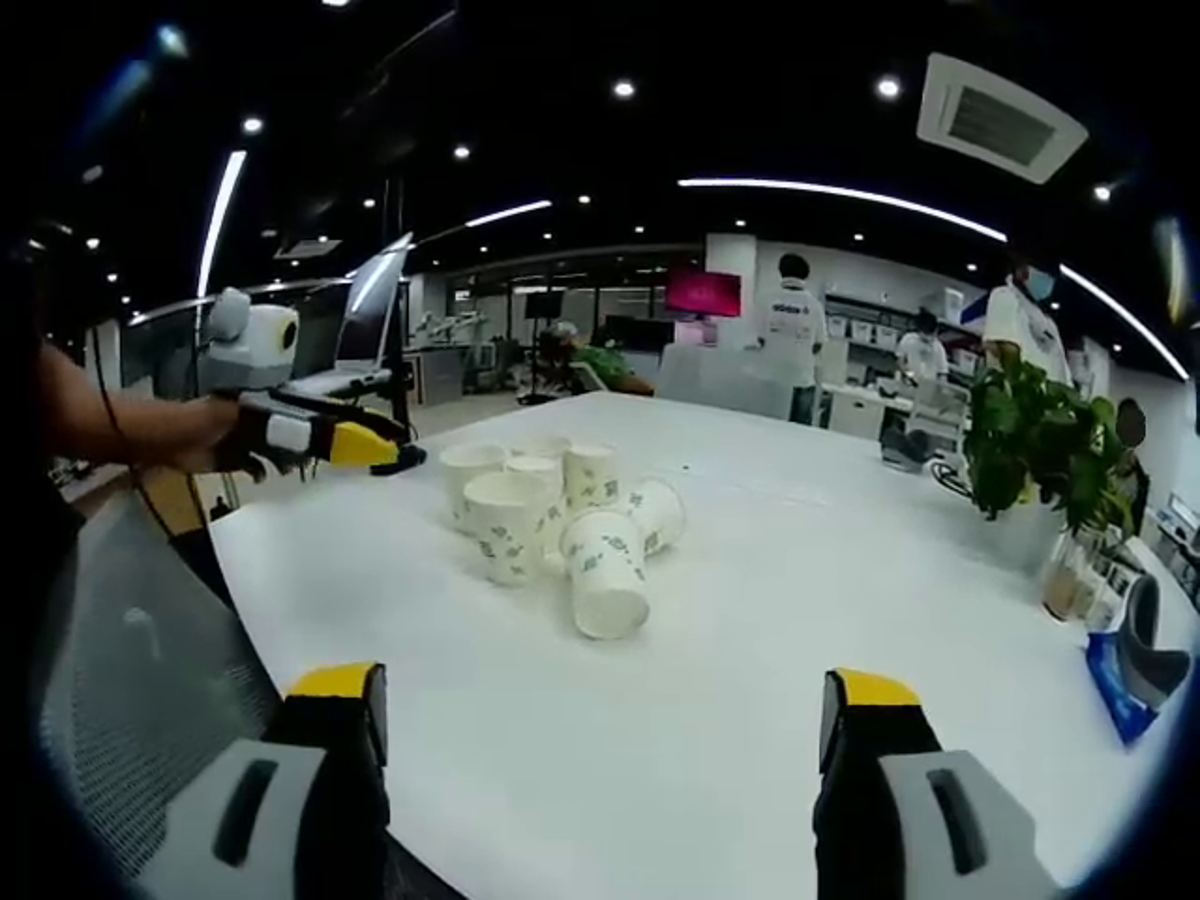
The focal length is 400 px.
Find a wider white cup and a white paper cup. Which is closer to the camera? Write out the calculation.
Wider white cup: at (589, 464), depth ≈ 41.3 cm
White paper cup: at (501, 524), depth ≈ 30.8 cm
Depths: 30.8 < 41.3
Answer: white paper cup
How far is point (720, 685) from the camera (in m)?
0.234
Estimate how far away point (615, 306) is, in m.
5.175
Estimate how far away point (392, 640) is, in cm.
25.4
